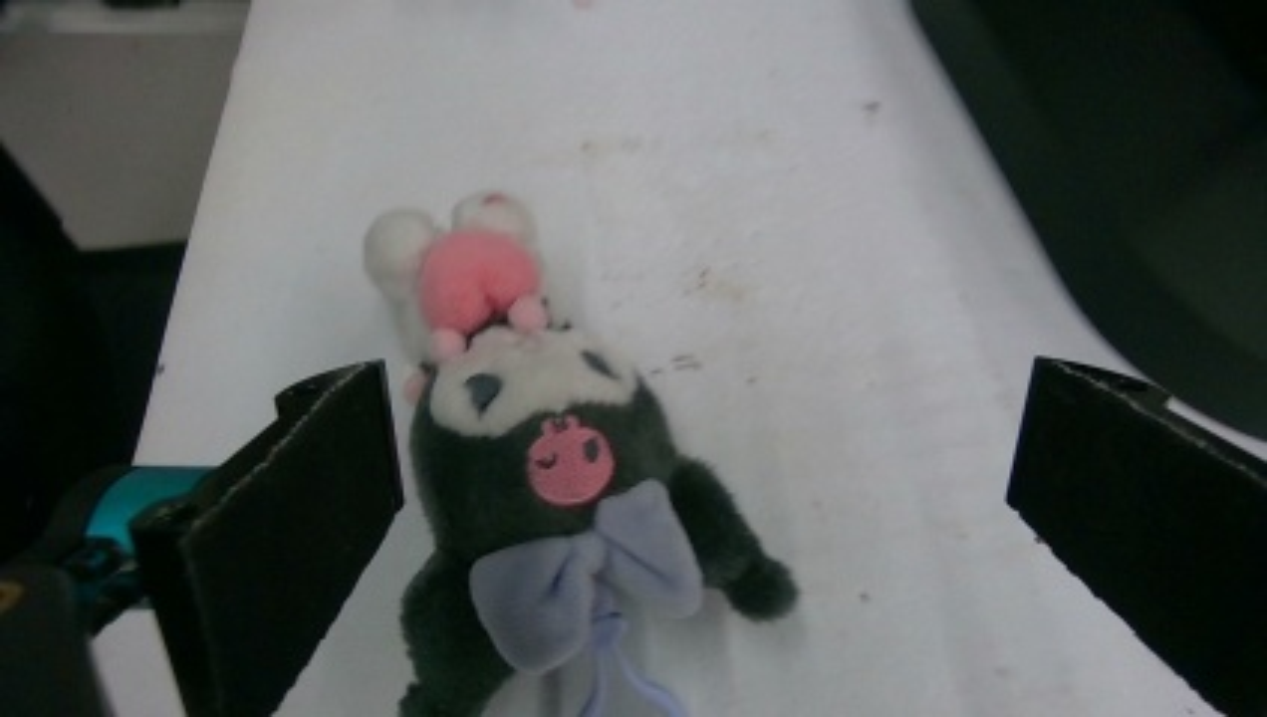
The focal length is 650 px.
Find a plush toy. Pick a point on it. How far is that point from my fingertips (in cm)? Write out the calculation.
Where the fingertips would meet: at (684, 395), depth ≈ 11.2 cm
Plush toy: at (587, 524), depth ≈ 13.5 cm
Ahead = object depth - fingertip depth = 13.5 - 11.2 = 2.3 cm
Right of the fingertips ≈ -1.8 cm
Down from the fingertips ≈ 2.8 cm
Total distance = √(ahead² + right² + down²) = √(2.3² + (-1.8)² + 2.8²) = 4.0 cm
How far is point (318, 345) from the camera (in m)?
0.204
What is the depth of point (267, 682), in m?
0.065
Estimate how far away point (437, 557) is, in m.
0.140
